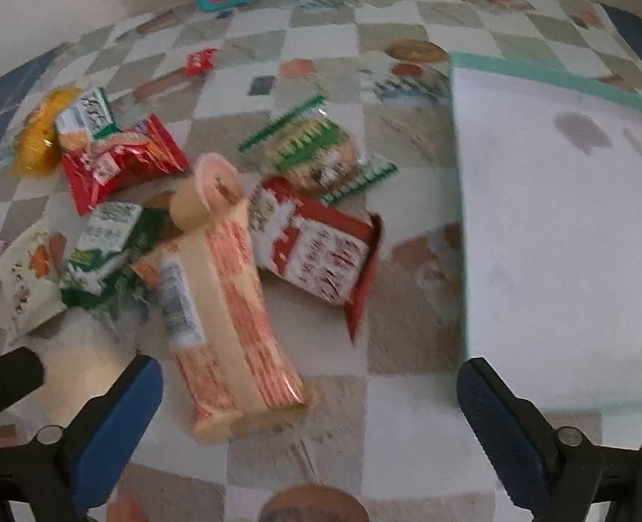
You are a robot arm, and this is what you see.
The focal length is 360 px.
Tell me the distance between the spot at pixel (313, 300) and the spot at pixel (96, 299). [centimetres] Round it. Leave out the unit.
Answer:
12
How far does the camera sit from the spot at pixel (313, 300)? [centimetres] Round it. Leave out the unit.
Answer:
19
Which is closer to the camera if you compare the spot at pixel (460, 266) and the spot at pixel (261, 502)?
Answer:
spot at pixel (261, 502)
In this photo, does the spot at pixel (213, 242) lie less than 38 centimeters from the point the shot was taken from?
Answer:
Yes
What is the true 3D distance from the spot at pixel (213, 242) to the spot at pixel (460, 266)? [centimetres] Round it. Leave out the unit.
Answer:
13
Please compute the straight-line distance between the spot at pixel (160, 453) and the spot at pixel (261, 502). [centimetres] Round it. Leave out the unit.
Answer:
6
